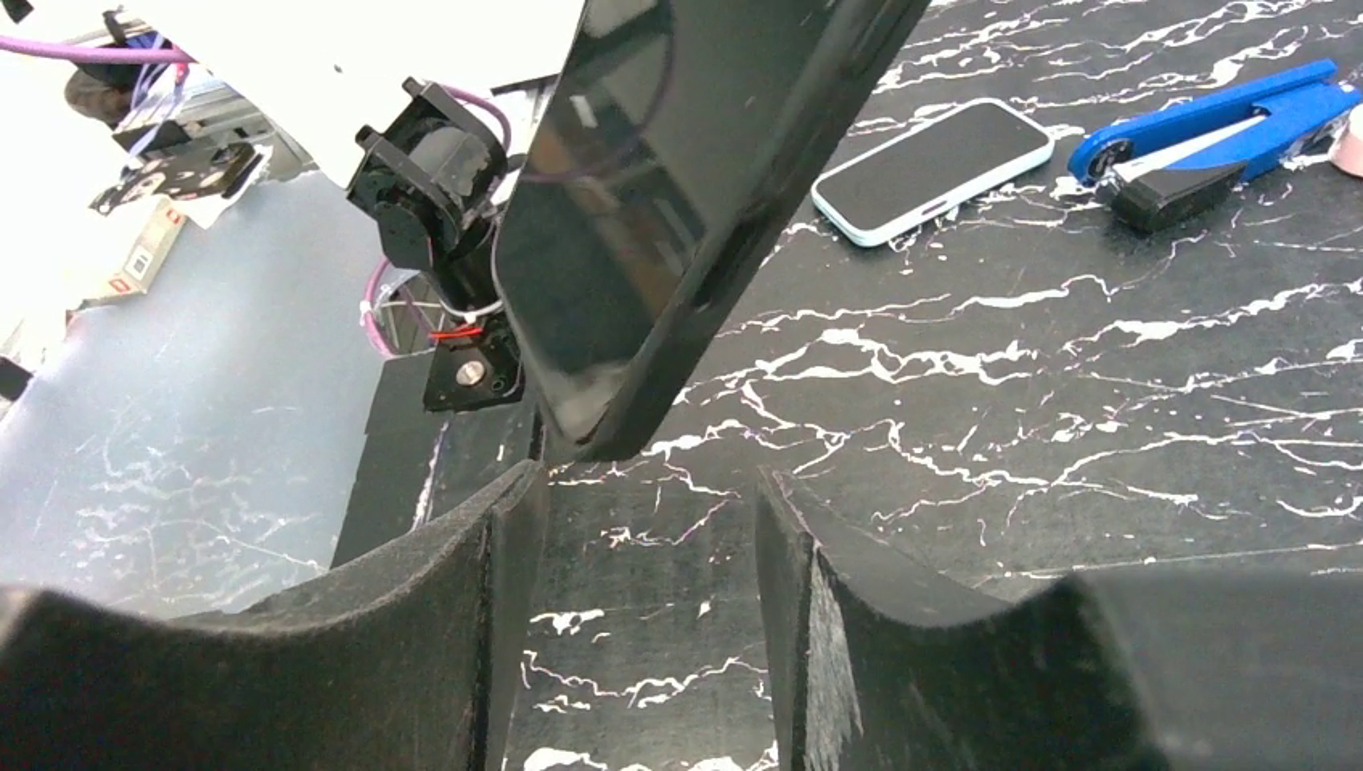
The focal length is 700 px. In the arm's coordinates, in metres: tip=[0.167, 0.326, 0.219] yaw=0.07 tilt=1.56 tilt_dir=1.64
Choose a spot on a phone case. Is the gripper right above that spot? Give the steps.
Phone case: at (1000, 175)
Where the gripper would land: (646, 474)
Offset right in the picture ≈ 0.181 m
Offset up in the picture ≈ 0.309 m
Picture right, in the arm's axes = (cos(yaw), sin(yaw)) = (cos(0.07), sin(0.07)) = (0.998, 0.070)
Picture up, in the arm's axes = (-sin(yaw), cos(yaw)) = (-0.070, 0.998)
Move = offset right × picture right + offset up × picture up = 0.181 × (0.998, 0.070) + 0.309 × (-0.070, 0.998) = (0.159, 0.321) m
Target = tip + move = (0.167, 0.326) + (0.159, 0.321) = (0.326, 0.647) m
Distance to move = √(0.159² + 0.321²) = 0.358 m
Lined up (within 0.02 m)? 0.358 ≥ 0.02, so no
